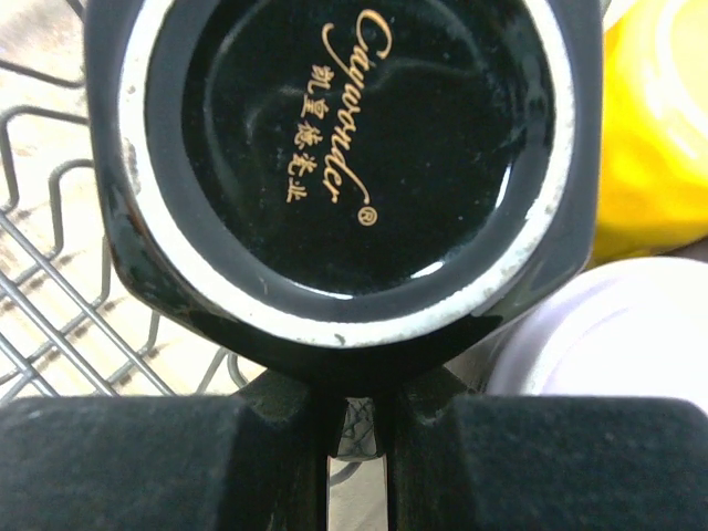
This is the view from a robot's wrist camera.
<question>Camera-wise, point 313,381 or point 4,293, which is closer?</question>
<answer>point 313,381</answer>
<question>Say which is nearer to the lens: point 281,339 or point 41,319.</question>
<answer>point 281,339</answer>
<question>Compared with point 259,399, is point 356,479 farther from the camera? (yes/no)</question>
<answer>Yes.</answer>
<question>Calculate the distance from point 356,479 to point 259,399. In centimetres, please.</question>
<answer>12.7</answer>
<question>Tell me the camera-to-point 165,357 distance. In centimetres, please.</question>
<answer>18.4</answer>
